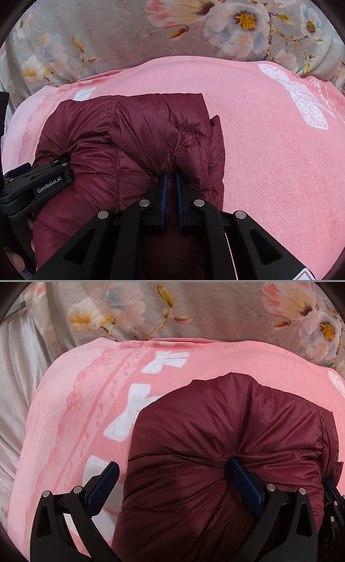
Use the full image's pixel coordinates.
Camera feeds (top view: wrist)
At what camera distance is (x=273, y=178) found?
0.11m

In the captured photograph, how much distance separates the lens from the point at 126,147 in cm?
10.9

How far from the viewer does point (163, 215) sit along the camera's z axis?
0.226 ft

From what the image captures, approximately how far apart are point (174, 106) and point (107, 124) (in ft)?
0.22

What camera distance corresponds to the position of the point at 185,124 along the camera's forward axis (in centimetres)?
12.3

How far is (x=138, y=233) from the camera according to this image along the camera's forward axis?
5.2 cm

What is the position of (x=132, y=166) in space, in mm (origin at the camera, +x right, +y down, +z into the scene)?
(-36, 18, 110)

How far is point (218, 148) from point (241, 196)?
0.178ft

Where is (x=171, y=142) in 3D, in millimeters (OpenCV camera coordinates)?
(-2, -2, 113)

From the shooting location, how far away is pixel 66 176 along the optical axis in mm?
88

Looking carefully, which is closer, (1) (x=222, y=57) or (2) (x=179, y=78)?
(2) (x=179, y=78)

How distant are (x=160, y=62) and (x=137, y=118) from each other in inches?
10.74

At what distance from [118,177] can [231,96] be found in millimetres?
204

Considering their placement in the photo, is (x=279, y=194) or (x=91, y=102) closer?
(x=279, y=194)

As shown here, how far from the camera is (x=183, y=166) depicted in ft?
0.35

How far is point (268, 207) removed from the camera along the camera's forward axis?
0.09 m

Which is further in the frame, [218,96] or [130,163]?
[218,96]
